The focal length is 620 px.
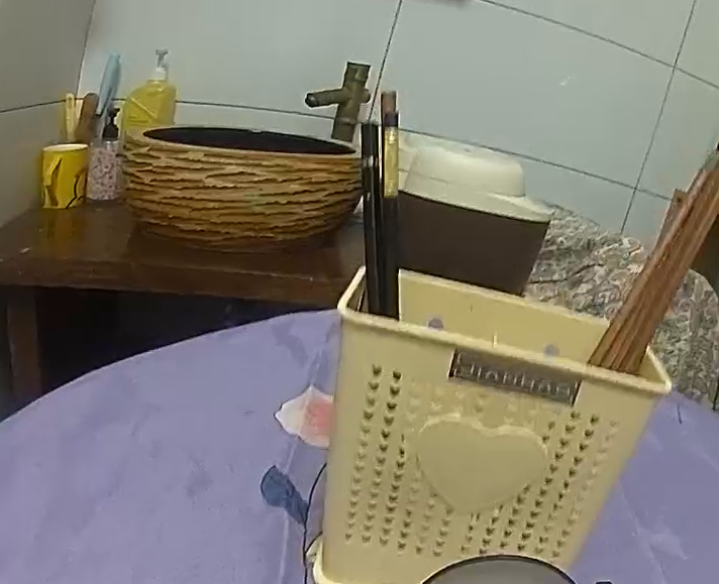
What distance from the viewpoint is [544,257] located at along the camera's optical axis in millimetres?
936

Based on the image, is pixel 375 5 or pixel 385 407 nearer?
pixel 385 407

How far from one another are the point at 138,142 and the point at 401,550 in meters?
0.70

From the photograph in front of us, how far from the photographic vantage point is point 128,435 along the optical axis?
15.55 inches

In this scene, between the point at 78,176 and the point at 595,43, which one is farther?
the point at 595,43

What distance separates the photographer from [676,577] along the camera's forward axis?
32.5 centimetres

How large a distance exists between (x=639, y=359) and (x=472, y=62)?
39.91 inches

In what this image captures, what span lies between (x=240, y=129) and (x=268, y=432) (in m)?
0.78

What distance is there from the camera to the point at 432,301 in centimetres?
30.3

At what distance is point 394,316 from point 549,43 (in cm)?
105.8

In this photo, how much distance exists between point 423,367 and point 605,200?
3.806 ft

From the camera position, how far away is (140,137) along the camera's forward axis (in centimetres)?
80.5

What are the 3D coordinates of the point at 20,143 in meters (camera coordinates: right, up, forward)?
(-0.564, 0.273, 0.899)

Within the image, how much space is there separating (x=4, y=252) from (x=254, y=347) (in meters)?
0.47

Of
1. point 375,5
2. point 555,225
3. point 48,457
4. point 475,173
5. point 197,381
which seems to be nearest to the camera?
point 48,457

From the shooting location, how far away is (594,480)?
24.8 cm

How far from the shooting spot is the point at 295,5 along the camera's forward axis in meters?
1.09

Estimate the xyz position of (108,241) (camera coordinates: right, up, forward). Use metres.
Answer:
(-0.358, 0.087, 0.834)

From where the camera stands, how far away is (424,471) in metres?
0.26

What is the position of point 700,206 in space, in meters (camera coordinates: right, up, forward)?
(0.168, 0.051, 0.280)

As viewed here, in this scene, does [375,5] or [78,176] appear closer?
[78,176]

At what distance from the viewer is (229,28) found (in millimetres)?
1098

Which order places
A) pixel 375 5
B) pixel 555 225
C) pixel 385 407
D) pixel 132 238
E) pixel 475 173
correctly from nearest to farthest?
pixel 385 407 < pixel 475 173 < pixel 132 238 < pixel 555 225 < pixel 375 5
